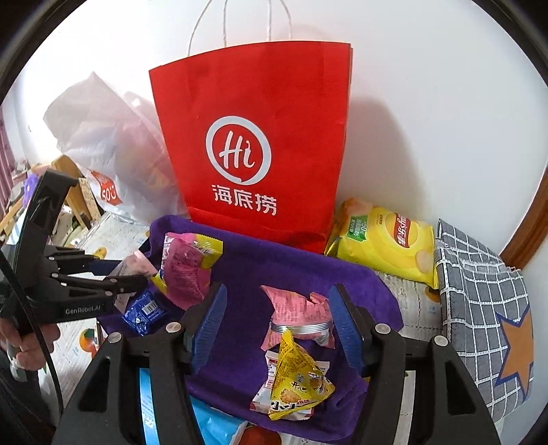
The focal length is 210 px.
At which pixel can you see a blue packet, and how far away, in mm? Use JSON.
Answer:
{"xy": [144, 313], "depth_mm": 215}

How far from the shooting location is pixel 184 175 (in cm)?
26.9

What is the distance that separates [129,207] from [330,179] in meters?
0.33

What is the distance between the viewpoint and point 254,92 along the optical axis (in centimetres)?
16.0

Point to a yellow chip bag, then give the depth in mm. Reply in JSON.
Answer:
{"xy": [387, 246], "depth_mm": 264}

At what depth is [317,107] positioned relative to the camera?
0.15 meters

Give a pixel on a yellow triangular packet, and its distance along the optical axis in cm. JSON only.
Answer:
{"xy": [295, 380], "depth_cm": 13.2}

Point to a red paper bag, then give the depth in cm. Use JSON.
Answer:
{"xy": [260, 144], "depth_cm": 19.8}

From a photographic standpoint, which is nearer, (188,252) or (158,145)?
(188,252)

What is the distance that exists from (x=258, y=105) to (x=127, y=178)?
0.24 m

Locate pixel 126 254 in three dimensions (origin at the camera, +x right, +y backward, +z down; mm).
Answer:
(-272, -305, 39)

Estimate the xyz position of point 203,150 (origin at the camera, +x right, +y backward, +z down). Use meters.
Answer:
(-0.089, -0.228, -0.099)

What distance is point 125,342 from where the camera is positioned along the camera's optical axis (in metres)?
0.06

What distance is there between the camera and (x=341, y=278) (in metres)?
0.26

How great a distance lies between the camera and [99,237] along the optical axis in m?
0.34

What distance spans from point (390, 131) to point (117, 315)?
47.2cm

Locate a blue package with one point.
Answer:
[219, 428]

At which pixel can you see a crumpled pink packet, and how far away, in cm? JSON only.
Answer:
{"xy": [298, 308], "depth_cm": 19.3}

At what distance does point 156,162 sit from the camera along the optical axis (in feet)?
0.95

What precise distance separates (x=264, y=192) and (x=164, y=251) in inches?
5.91

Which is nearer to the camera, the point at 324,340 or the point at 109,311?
the point at 109,311

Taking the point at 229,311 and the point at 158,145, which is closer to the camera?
the point at 229,311

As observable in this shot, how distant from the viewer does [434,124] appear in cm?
21.7
